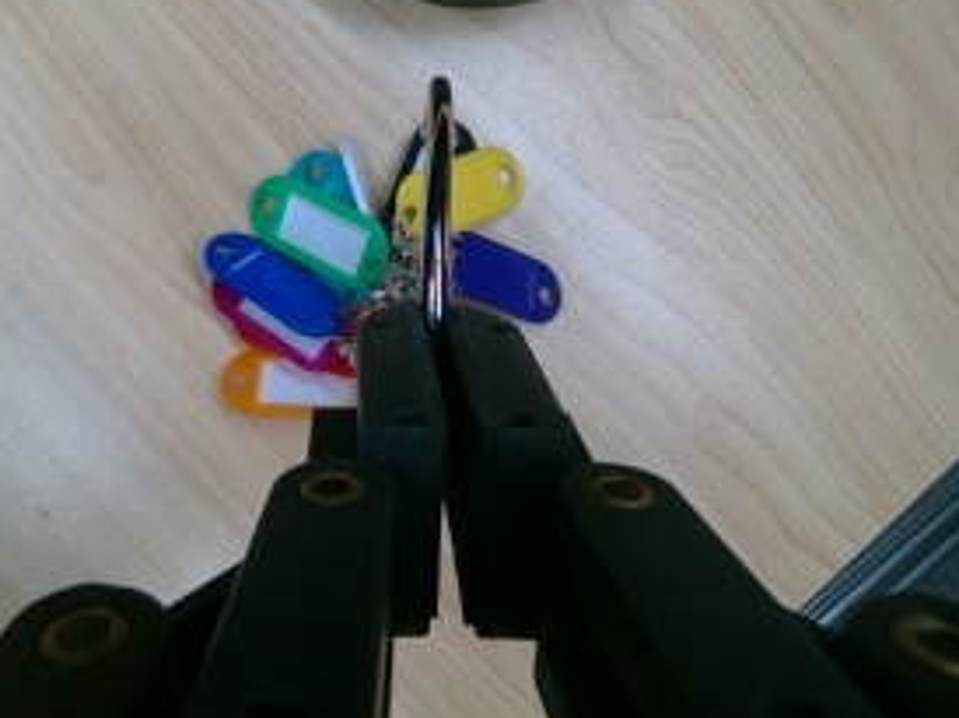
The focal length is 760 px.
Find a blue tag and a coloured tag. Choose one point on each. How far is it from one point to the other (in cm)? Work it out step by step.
Blue tag: pixel (250, 264), depth: about 22.2 cm
Coloured tag: pixel (327, 236), depth: about 22.3 cm
Offset in the image plane: about 2.4 cm
Depth offset = 22.3 - 22.2 = 0.1 cm
Distance = sqrt(offset in the image plane^2 + depth offset^2) = sqrt(2.4^2 + 0.1^2) = 2.4 cm
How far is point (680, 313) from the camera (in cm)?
26.6
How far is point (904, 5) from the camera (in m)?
0.267
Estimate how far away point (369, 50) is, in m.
0.237
